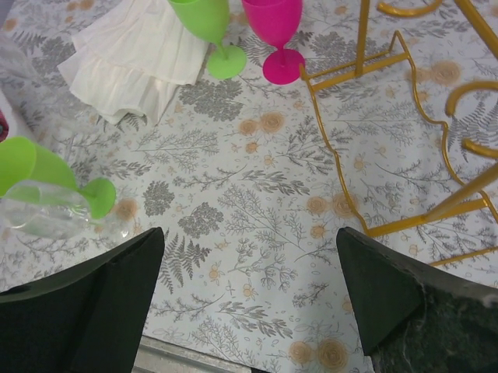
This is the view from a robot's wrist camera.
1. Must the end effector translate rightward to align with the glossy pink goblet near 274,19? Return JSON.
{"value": true}
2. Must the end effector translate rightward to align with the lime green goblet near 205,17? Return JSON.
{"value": false}
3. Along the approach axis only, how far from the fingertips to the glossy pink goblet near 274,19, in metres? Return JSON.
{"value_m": 0.341}
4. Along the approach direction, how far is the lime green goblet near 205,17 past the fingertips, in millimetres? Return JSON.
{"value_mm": 377}
